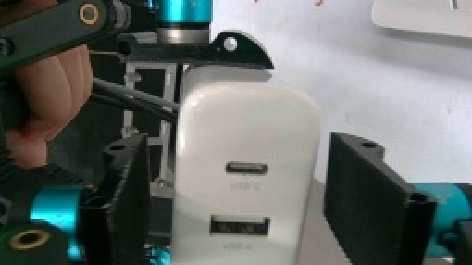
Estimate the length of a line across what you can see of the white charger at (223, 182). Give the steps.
True span ≈ 2.9 cm
Opposite edges: (176, 178), (309, 191)
Span in pixels = √((309 - 176)² + (191 - 178)²) = 134 px
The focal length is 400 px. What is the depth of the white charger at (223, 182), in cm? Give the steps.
Distance from the camera = focal length × true span / span in pixels = 400 × 2.9 / 134 = 8.7 cm
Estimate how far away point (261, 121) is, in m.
0.079
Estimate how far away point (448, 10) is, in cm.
21.0
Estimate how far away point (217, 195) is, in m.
0.087
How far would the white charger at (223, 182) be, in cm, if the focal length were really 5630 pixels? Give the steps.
Distance from the camera = focal length × true span / span in pixels = 5630 × 2.9 / 134 = 121.8 cm
